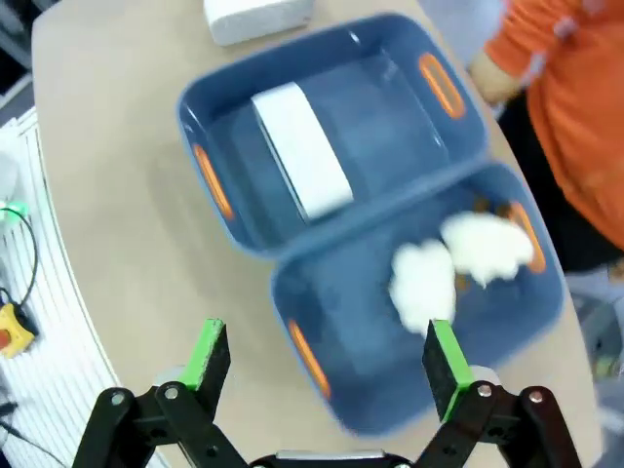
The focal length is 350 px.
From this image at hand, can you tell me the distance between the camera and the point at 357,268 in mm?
391

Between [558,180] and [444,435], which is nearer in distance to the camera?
[444,435]

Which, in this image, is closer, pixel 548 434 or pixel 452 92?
pixel 548 434

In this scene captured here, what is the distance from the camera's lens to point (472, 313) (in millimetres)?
392

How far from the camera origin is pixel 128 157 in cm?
40.1

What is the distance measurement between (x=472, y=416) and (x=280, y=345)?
32.8 cm

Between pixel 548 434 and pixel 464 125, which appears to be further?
pixel 464 125

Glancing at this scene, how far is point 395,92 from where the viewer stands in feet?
1.348

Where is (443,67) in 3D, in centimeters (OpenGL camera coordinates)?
(14.4, 19.1, -34.0)

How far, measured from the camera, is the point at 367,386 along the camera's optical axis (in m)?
0.376

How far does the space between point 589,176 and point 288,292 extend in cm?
46.2

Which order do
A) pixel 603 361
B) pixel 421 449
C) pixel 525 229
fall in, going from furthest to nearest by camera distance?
pixel 603 361 → pixel 421 449 → pixel 525 229

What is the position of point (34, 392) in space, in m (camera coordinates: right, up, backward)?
(-0.560, -0.305, -0.506)

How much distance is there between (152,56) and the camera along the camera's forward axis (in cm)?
41.3

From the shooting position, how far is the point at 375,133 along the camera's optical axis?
406mm

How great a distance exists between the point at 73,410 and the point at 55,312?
0.632 ft

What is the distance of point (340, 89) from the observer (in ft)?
1.342

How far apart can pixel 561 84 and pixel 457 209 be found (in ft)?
0.891

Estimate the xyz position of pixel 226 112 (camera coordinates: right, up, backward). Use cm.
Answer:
(-10.4, 15.4, -39.9)

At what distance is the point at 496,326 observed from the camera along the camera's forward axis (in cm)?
37.8

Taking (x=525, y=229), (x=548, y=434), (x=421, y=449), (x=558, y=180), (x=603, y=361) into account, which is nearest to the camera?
(x=548, y=434)

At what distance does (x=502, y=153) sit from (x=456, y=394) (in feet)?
1.379

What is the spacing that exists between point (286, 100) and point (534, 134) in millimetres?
456
